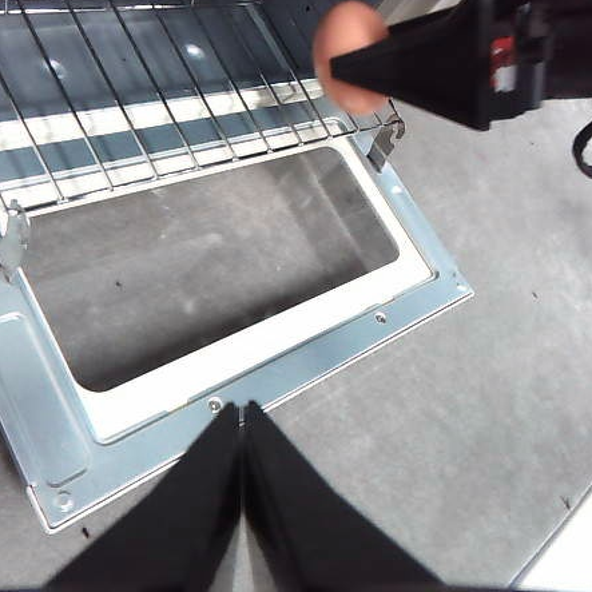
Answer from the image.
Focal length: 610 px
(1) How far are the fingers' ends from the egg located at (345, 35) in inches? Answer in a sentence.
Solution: I'd put it at 9.5 inches.
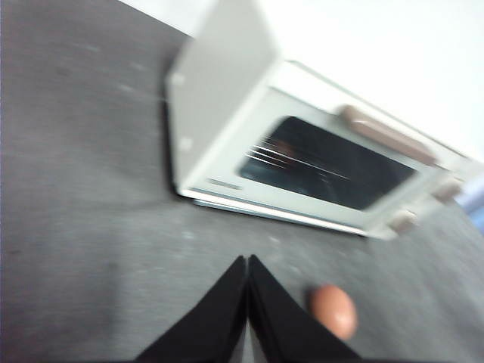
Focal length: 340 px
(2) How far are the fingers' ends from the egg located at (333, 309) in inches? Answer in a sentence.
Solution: I'd put it at 11.0 inches.
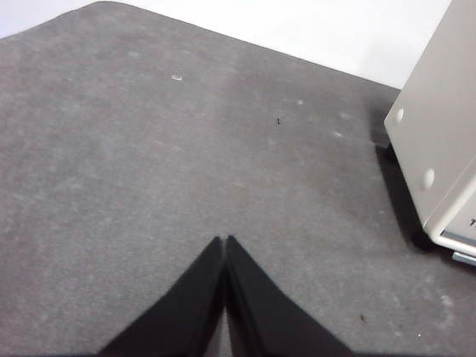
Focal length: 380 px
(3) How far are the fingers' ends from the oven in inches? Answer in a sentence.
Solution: I'd put it at 10.9 inches.
